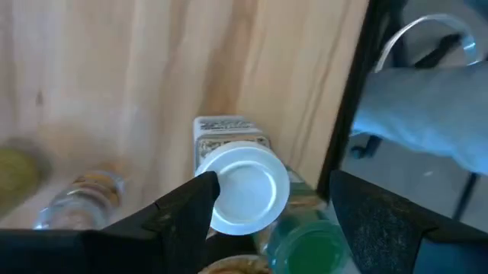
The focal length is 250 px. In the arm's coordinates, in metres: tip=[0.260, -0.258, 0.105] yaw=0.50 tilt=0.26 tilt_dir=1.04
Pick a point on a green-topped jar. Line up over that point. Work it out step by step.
Green-topped jar: pixel (305, 243)
Where the gripper would land: (264, 176)
Error right in the picture ~ 0.023 m
Error up in the picture ~ -0.041 m
Picture right, in the arm's axes = (cos(yaw), sin(yaw)) = (cos(0.50), sin(0.50)) = (0.878, 0.479)
Picture up, in the arm's axes = (-sin(yaw), cos(yaw)) = (-0.479, 0.878)
Move = error right * picture right + error up * picture up = 0.023 * (0.878, 0.479) + (-0.041) * (-0.479, 0.878) = (0.040, -0.025) m
Target = tip + move = (0.260, -0.258) + (0.040, -0.025) = (0.300, -0.283) m
Distance to move = sqrt(0.040**2 + (-0.025)**2) = 0.047 m
Lined up before the move (within 0.02 m)? 0.047 >= 0.02, so no
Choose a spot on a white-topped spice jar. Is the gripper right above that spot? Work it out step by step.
White-topped spice jar: pixel (244, 186)
Where the gripper would land: (264, 176)
Error right in the picture ~ -0.009 m
Error up in the picture ~ -0.004 m
Picture right, in the arm's axes = (cos(yaw), sin(yaw)) = (cos(0.50), sin(0.50)) = (0.878, 0.479)
Picture up, in the arm's axes = (-sin(yaw), cos(yaw)) = (-0.479, 0.878)
Move = error right * picture right + error up * picture up = -0.009 * (0.878, 0.479) + (-0.004) * (-0.479, 0.878) = (-0.006, -0.008) m
Target = tip + move = (0.260, -0.258) + (-0.006, -0.008) = (0.254, -0.266) m
Distance to move = sqrt((-0.006)**2 + (-0.008)**2) = 0.010 m
Lined up (within 0.02 m)? 0.010 < 0.02, so yes
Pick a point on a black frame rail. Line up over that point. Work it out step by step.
Black frame rail: pixel (347, 122)
Where the gripper would land: (264, 176)
Error right in the picture ~ 0.117 m
Error up in the picture ~ 0.006 m
Picture right, in the arm's axes = (cos(yaw), sin(yaw)) = (cos(0.50), sin(0.50)) = (0.878, 0.479)
Picture up, in the arm's axes = (-sin(yaw), cos(yaw)) = (-0.479, 0.878)
Move = error right * picture right + error up * picture up = 0.117 * (0.878, 0.479) + 0.006 * (-0.479, 0.878) = (0.100, 0.061) m
Target = tip + move = (0.260, -0.258) + (0.100, 0.061) = (0.360, -0.197) m
Distance to move = sqrt(0.100**2 + 0.061**2) = 0.117 m
Lined up before the move (within 0.02 m)? 0.117 >= 0.02, so no
